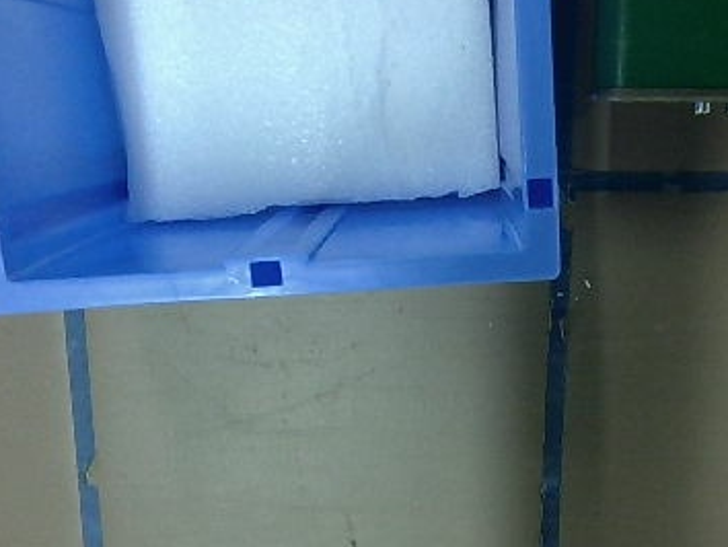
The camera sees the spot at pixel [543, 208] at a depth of three hundred nineteen millimetres.
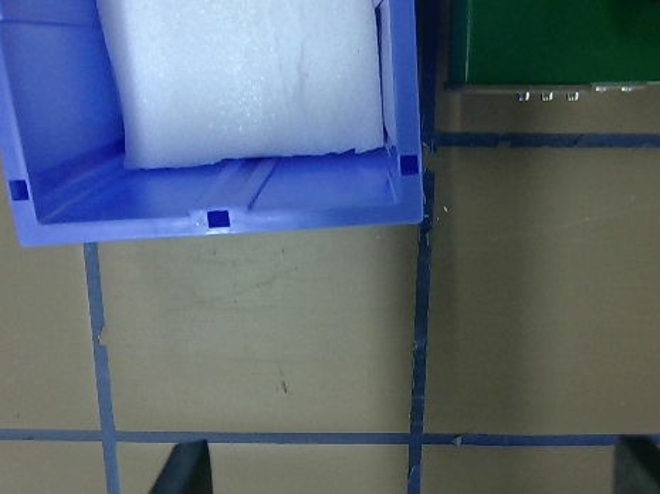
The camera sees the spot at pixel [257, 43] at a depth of four hundred one millimetres.
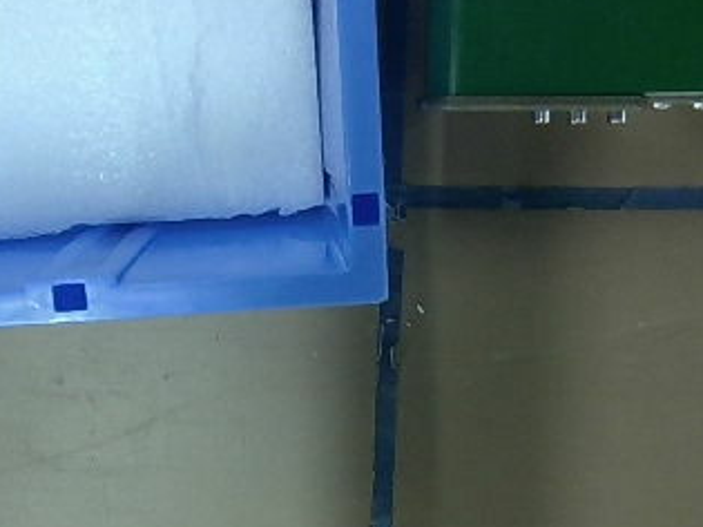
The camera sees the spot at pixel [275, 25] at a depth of four hundred twenty millimetres.
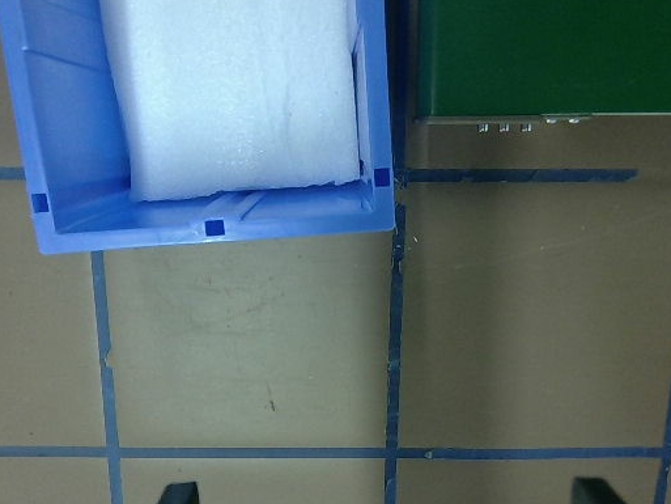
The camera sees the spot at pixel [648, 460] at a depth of five hundred twenty-four millimetres.
